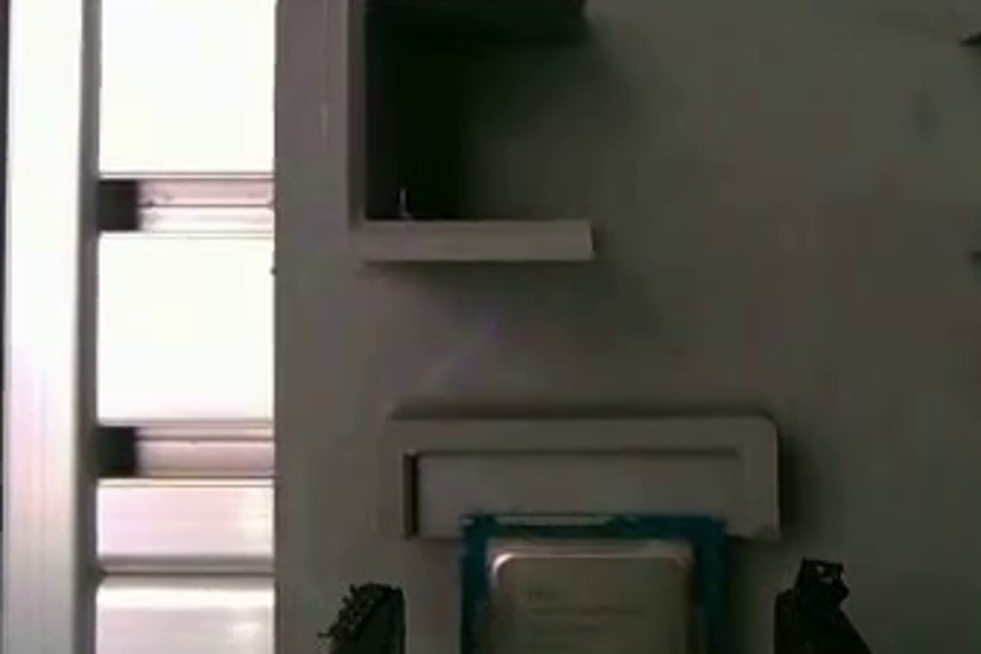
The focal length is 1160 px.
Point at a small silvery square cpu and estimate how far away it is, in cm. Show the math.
Pixel: (588, 611)
Edge pixels: (462, 643), (716, 643)
Size in the image = 716 - 462 = 254 px
Actual size: about 3.7 cm
Distance from the camera = focal length * actual size / size in the image = 1160 * 3.7 / 254 = 16.9 cm
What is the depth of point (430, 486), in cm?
17.1
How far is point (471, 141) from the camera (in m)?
0.183
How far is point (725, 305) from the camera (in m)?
0.181
